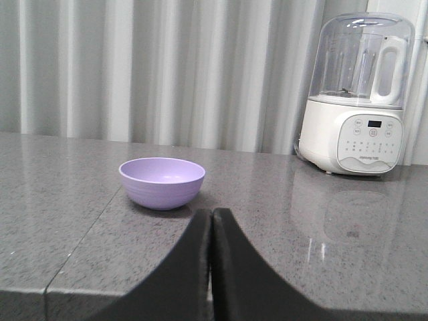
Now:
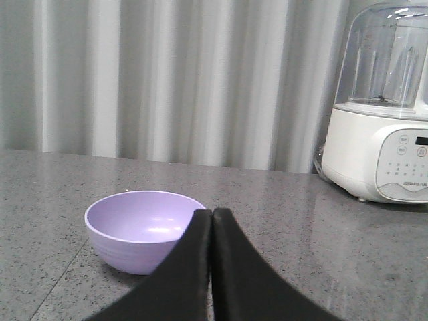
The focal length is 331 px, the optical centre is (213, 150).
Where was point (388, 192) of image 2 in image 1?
[347, 165]
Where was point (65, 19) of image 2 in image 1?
[86, 26]
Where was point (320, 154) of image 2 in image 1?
[299, 138]
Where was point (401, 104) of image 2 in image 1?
[358, 95]
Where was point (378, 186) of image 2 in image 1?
[339, 160]
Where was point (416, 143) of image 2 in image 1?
[369, 125]
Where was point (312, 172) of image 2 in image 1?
[292, 153]
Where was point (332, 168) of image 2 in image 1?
[305, 147]
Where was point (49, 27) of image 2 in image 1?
[73, 33]
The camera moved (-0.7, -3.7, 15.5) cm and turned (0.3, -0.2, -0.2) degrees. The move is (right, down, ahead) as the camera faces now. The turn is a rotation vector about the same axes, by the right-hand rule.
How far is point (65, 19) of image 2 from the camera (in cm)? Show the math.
In image 1: (86, 26)
Lens distortion: small
With the camera's turn undone = (86, 26) rotated by (-0.3, 0.2, 0.2) degrees = (88, 28)
Disparity in x = 88 − 65 = 23 px
Pixels from centre = 88 − 213 = -125 px
Depth = (focal length × move right − pixels from centre × move ahead) / disparity = (331 × (-0.7) − (-125) × 15.5) / 23 = (-231.7 − (-1937.5)) / 23 = 1705.8 / 23 = 74.2 cm
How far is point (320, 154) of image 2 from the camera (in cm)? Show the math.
In image 1: (299, 138)
Lens distortion: small
With the camera's turn undone = (299, 138) rotated by (-0.3, 0.2, 0.2) degrees = (300, 140)
Disparity in x = 300 − 320 = -20 px
Pixels from centre = 300 − 213 = 87 px
Depth = (focal length × move right − pixels from centre × move ahead) / disparity = (331 × (-0.7) − 87 × 15.5) / (-20) = (-231.7 − 1348.5) / (-20) = -1580.2 / (-20) = 79.0 cm
